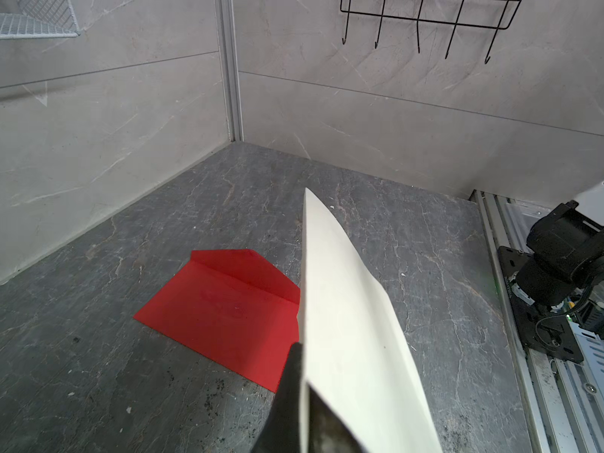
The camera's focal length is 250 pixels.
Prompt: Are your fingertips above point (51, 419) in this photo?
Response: yes

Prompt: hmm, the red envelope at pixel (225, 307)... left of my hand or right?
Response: left

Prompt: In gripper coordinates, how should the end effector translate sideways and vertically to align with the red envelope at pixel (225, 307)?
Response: 115 millimeters to the left, 189 millimeters down

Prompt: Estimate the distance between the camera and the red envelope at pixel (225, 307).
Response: 367 millimeters

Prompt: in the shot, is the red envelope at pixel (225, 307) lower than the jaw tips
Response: no

